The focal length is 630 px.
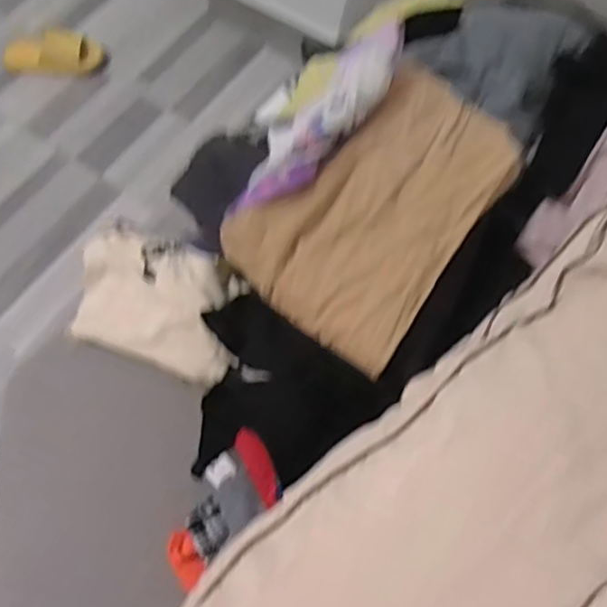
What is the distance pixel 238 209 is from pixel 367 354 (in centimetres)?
16.8

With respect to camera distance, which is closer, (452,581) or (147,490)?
(452,581)

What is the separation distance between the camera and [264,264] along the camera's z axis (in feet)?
1.777

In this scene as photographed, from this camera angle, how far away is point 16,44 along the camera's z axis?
153.9 cm

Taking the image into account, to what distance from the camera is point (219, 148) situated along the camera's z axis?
0.684 meters

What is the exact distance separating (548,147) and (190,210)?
388 mm

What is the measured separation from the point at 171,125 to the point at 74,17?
1.609 feet

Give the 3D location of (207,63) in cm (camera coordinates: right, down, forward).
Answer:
(-23.3, -58.0, 149.3)

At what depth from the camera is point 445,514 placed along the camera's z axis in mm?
378

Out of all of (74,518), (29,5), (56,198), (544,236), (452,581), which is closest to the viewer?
(452,581)

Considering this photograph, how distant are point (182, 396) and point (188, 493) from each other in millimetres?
105

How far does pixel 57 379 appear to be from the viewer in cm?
74.2

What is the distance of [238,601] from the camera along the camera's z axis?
16.15 inches

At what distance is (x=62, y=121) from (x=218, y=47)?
0.415m

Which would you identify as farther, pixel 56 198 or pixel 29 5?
pixel 29 5

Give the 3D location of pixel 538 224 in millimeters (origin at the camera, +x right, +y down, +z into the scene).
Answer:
(237, -80, 626)

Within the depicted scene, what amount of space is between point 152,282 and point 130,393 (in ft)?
0.427

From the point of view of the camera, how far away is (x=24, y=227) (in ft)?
4.126

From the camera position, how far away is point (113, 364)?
739mm

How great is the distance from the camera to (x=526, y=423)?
1.252ft

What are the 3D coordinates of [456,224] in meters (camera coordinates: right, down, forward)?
(0.139, -0.072, 0.563)

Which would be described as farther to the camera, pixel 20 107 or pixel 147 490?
pixel 20 107

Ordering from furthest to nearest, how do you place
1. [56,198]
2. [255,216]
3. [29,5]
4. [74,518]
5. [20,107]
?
[29,5], [20,107], [56,198], [74,518], [255,216]
